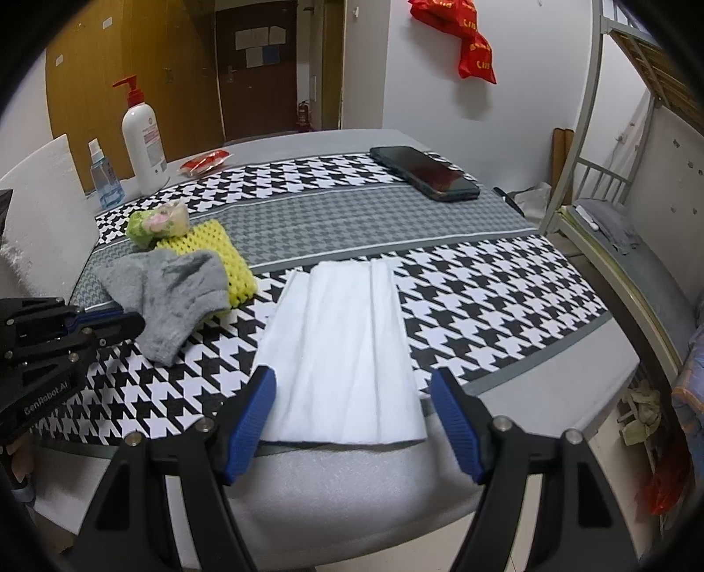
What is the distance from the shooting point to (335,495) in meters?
0.098

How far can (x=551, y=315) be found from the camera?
0.171 m

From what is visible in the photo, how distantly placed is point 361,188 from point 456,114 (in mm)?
1327

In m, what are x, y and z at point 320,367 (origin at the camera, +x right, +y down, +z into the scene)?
(-0.016, 0.035, 0.136)

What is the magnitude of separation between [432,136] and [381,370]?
146.8 cm

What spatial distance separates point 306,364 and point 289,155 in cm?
35.1

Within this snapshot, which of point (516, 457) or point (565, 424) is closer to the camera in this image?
point (516, 457)

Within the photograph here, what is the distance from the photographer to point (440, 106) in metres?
1.077

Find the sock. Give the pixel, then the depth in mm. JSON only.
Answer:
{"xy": [176, 290], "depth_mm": 146}

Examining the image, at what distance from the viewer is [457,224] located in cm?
24.4

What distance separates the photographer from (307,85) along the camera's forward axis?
107.21 inches

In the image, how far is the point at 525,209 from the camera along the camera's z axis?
1472 millimetres

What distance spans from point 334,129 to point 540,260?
2.799 metres

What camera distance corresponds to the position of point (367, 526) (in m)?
0.088

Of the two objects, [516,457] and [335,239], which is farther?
[335,239]

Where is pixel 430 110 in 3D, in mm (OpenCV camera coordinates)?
(401, -970, 1090)

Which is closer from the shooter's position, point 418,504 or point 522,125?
point 418,504

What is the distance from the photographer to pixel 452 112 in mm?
1113
